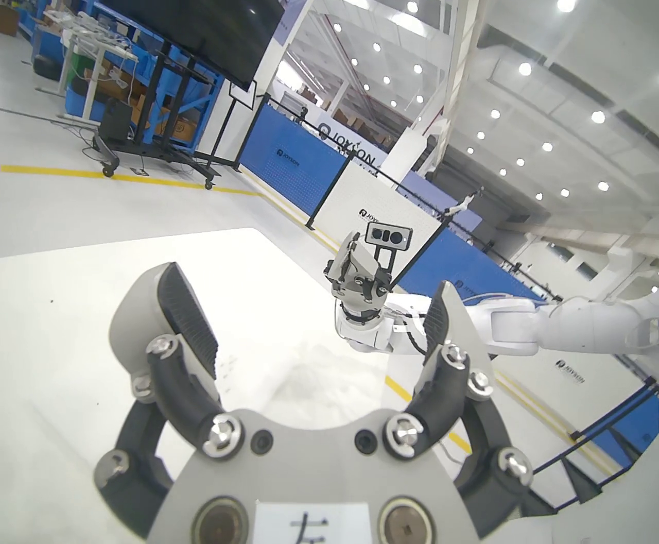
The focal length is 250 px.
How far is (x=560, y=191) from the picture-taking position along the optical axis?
491.0 cm

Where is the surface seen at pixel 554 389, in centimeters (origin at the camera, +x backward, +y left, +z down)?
(-295.0, -302.2, 152.1)

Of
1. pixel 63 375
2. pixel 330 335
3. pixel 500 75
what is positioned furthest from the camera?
pixel 500 75

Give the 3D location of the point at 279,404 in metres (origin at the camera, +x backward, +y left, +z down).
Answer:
(-0.388, 0.065, 0.212)

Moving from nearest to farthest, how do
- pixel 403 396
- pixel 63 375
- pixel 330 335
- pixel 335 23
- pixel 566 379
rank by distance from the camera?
1. pixel 63 375
2. pixel 330 335
3. pixel 403 396
4. pixel 566 379
5. pixel 335 23

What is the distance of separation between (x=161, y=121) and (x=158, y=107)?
14.5 cm

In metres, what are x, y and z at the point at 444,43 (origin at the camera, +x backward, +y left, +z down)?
(-3.744, -2.028, -3.727)

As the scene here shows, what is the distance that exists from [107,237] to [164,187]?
963mm

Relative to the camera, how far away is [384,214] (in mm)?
3165

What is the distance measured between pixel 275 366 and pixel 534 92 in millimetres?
5469

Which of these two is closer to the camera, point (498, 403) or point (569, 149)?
point (498, 403)

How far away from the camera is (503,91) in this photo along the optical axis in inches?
153.32

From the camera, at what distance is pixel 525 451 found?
6.767 ft

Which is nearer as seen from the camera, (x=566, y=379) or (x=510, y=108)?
(x=566, y=379)

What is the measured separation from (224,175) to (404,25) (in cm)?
396.7

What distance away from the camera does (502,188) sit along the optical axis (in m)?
6.069

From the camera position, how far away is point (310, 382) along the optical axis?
1.515 ft

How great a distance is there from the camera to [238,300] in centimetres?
51.3

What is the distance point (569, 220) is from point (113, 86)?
7936mm

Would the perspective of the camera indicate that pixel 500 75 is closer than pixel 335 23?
Yes

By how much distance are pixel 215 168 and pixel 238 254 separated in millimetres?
3198

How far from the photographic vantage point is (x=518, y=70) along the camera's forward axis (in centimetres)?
338.5

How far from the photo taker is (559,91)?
3164mm
